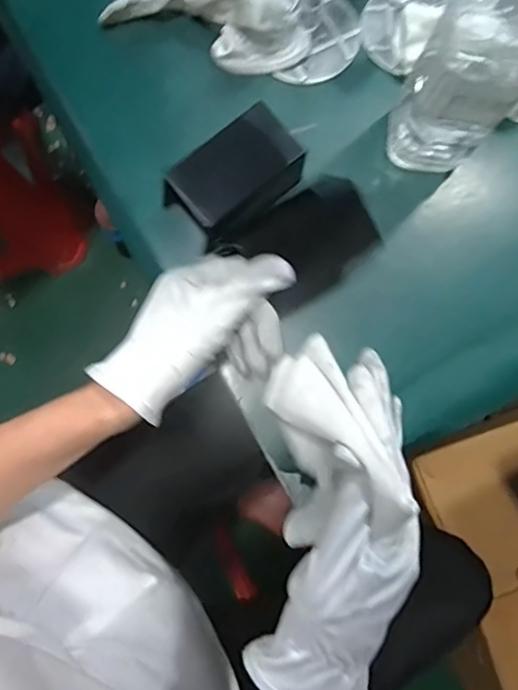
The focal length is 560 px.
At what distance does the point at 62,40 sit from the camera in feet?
1.523

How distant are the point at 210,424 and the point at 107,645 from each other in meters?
0.199

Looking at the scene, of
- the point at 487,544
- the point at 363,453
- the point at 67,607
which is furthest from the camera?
the point at 487,544

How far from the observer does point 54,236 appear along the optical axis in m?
1.151

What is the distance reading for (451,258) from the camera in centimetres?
46.4

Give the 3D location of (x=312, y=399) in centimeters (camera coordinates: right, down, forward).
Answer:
(3.0, 3.0, 32.0)

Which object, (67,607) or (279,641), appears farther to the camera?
(67,607)

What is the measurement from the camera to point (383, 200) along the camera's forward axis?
466mm

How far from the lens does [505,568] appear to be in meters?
0.807

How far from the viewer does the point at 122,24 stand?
1.528 ft

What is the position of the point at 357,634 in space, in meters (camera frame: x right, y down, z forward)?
(0.049, 0.146, 0.302)

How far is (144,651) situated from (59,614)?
2.65 inches

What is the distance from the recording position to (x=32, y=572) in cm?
43.1

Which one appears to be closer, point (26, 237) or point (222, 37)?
point (222, 37)

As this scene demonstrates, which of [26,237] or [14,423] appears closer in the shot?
[14,423]

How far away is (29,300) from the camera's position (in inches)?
46.72

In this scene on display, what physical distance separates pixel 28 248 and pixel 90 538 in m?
0.836

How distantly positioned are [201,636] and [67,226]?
2.981 ft

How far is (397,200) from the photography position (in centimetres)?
46.7

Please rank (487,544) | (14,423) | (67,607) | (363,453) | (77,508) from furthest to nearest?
(487,544) > (77,508) > (67,607) > (14,423) > (363,453)

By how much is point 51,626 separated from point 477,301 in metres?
0.398

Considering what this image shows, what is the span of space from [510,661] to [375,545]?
0.619 m

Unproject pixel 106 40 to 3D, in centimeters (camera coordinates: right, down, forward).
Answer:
(-13.4, -27.0, 46.7)
